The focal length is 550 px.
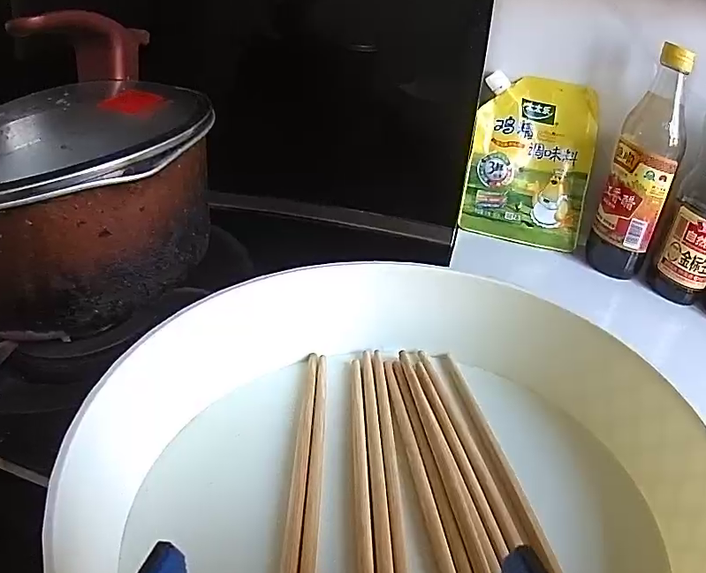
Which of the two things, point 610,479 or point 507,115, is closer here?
point 610,479

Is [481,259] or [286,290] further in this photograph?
[481,259]

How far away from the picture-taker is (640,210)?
1.516 feet

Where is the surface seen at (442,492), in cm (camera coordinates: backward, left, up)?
(-23.7, -4.2, -9.5)

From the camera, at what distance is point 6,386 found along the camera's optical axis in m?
0.26

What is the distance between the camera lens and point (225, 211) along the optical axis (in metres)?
0.55

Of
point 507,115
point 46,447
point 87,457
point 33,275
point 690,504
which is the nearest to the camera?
point 87,457

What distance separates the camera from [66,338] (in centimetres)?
27.1

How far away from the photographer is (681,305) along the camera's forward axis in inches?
19.18

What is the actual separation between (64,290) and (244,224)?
0.939 feet

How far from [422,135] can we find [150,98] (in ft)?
0.88

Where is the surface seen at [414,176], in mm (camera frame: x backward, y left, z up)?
(-506, -58, 106)

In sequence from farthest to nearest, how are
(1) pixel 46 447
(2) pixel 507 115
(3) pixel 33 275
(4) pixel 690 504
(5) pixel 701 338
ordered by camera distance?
(2) pixel 507 115
(5) pixel 701 338
(1) pixel 46 447
(3) pixel 33 275
(4) pixel 690 504

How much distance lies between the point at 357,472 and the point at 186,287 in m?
0.15

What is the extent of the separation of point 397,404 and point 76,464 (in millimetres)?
167

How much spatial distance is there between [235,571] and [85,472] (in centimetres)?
7.4

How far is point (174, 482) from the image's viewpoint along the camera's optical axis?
0.23 metres

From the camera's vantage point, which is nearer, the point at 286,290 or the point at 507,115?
the point at 286,290

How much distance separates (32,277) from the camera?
0.24m

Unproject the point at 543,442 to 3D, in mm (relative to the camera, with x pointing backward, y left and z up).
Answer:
(-273, -105, -82)

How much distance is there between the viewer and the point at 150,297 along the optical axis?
28.6 cm

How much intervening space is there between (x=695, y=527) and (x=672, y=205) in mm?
367

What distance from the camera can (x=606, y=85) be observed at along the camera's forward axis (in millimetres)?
484
